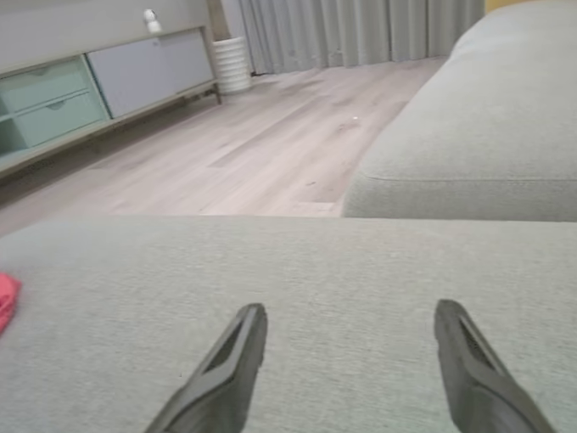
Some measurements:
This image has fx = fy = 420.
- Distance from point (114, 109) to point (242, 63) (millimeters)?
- Approx. 1298 millimeters
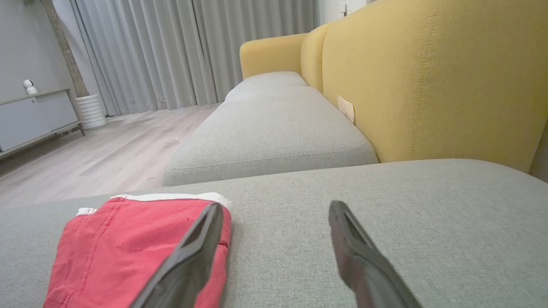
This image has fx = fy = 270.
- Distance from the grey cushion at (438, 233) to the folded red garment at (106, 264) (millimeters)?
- Approx. 312 millimeters
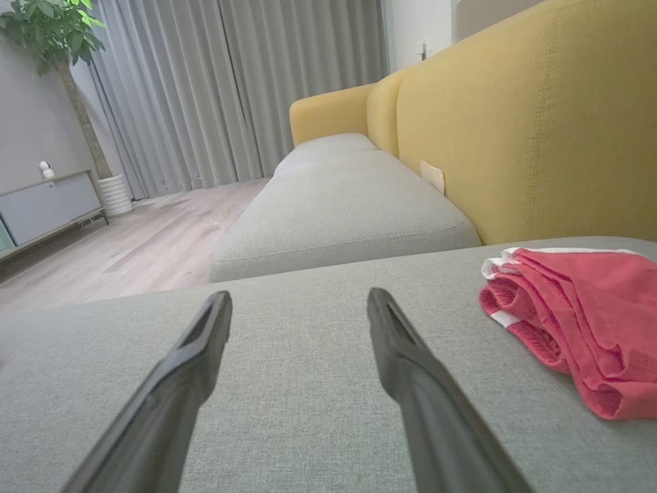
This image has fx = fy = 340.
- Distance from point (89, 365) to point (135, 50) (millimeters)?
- Approx. 4068 millimeters
